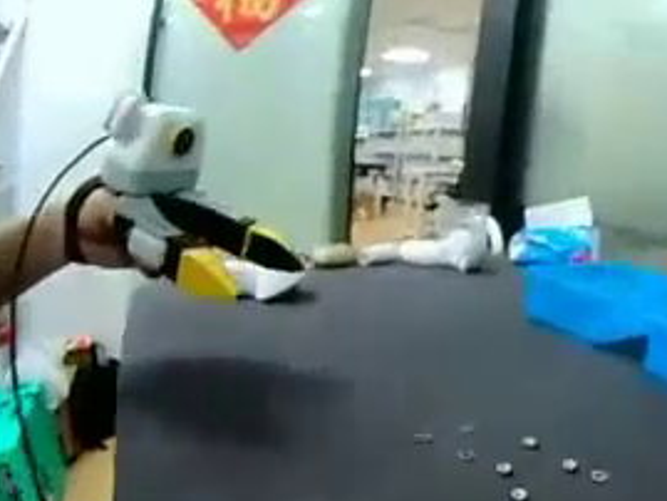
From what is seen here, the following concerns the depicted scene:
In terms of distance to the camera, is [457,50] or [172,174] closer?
[172,174]

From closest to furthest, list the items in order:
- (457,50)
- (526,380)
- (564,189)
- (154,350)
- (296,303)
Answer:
(526,380) < (154,350) < (296,303) < (564,189) < (457,50)

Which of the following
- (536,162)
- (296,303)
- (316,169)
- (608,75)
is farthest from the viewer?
(316,169)

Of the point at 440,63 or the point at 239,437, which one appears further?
the point at 440,63

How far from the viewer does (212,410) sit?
0.35 metres

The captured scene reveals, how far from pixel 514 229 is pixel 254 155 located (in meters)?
1.10

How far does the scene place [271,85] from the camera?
1796 mm

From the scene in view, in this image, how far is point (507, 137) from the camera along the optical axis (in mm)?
973

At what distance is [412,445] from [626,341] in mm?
284

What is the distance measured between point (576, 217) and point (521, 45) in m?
0.41

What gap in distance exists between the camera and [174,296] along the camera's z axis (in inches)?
25.42

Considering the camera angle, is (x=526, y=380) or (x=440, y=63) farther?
(x=440, y=63)

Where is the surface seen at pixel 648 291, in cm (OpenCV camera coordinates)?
(34.8, 3.9, 50.8)

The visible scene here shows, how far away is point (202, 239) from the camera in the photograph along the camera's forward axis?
424 millimetres

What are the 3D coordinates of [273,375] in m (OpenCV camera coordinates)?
(-0.049, 0.094, 0.403)

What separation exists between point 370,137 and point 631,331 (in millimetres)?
1460

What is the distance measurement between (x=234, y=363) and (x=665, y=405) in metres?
0.35

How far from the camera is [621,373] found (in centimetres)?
37.8

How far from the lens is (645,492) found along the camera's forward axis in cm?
21.9

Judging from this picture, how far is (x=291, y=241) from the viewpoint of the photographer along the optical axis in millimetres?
1924

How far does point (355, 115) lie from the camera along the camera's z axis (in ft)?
6.20

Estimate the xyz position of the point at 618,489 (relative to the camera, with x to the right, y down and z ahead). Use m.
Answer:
(0.146, 0.127, 0.226)

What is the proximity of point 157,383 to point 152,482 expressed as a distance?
135 mm
